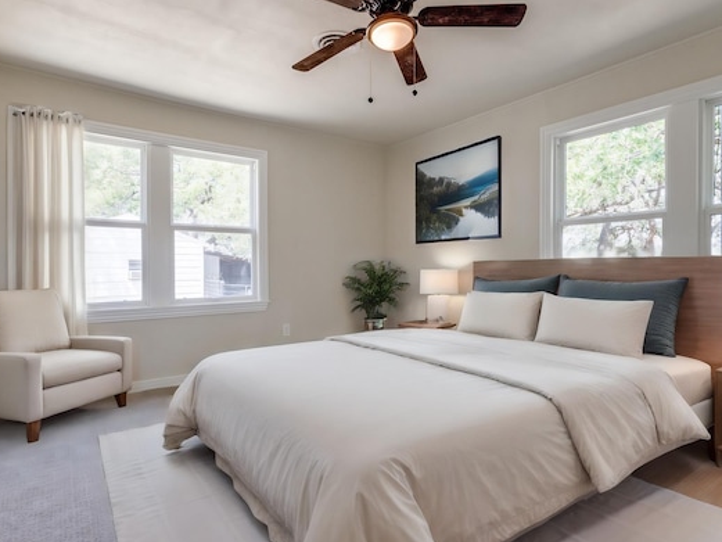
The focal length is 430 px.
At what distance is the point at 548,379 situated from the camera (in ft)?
6.13

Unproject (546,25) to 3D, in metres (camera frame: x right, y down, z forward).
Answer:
(1.16, -1.53, 2.64)

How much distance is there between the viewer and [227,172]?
4502 mm

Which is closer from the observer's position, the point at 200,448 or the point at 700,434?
the point at 700,434

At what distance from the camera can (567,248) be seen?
362 centimetres

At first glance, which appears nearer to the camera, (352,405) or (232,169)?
(352,405)

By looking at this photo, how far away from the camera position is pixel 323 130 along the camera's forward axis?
4.89 m

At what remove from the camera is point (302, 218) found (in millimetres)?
4882

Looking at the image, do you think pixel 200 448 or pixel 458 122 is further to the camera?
pixel 458 122

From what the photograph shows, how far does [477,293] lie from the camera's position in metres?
3.53

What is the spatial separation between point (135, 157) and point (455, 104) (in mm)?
2972

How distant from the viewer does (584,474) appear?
164cm

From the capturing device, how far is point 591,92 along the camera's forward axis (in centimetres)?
335

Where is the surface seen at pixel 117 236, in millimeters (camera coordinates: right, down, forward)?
(-2154, -308, 3921)

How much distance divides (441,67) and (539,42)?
2.31 feet

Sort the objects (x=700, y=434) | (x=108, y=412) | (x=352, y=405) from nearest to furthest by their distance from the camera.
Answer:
(x=352, y=405) → (x=700, y=434) → (x=108, y=412)

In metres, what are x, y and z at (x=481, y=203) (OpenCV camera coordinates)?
(1.20, -0.68, 4.25)

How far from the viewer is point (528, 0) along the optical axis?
241 centimetres

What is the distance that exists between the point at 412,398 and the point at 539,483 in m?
0.53

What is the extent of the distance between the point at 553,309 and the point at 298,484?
213 cm

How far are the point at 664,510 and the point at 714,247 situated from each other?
5.88 ft

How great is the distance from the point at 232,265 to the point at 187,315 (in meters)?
0.67

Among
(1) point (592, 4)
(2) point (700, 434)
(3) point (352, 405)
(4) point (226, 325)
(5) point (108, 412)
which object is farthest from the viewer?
(4) point (226, 325)
